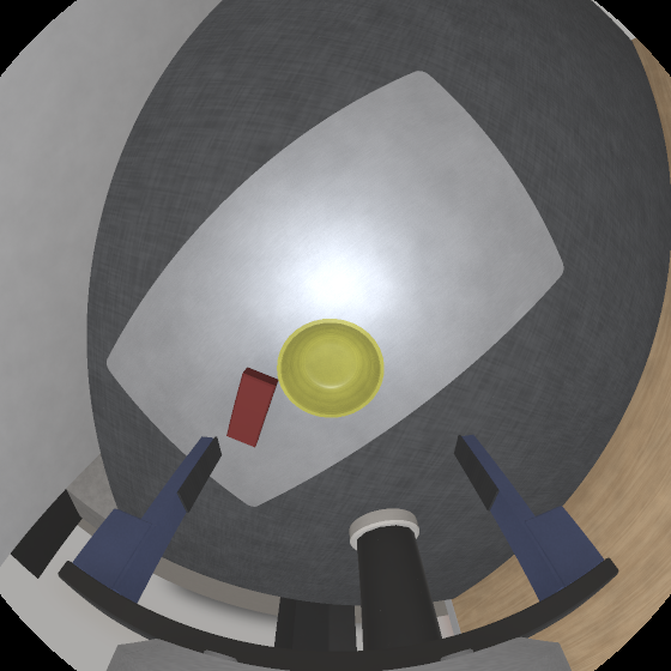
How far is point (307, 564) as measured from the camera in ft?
1.013

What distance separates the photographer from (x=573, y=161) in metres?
0.162

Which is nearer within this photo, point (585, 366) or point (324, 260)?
point (324, 260)

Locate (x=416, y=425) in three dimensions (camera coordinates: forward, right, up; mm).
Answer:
(235, 78, -87)

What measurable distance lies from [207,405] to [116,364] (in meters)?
0.121

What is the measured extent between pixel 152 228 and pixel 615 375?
1.994 ft

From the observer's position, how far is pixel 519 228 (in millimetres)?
186

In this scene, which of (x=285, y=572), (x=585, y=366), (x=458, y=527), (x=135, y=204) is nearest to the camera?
(x=135, y=204)

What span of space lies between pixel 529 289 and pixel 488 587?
685 millimetres

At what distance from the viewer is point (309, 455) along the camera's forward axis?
24.1 centimetres

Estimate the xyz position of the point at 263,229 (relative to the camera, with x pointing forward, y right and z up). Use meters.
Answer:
(0.188, -0.056, 0.082)

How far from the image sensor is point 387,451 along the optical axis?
243 mm

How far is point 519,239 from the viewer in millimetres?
188

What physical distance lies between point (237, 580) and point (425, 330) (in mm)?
581

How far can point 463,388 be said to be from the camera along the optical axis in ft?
0.742

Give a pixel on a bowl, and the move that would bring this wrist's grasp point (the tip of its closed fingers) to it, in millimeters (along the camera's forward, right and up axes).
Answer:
(330,368), offset (117, -5, 19)

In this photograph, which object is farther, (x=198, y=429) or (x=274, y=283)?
(x=198, y=429)

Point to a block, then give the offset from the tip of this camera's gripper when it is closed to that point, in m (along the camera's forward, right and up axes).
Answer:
[251,406], offset (0.113, -0.072, -0.014)

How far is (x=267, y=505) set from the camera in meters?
0.265
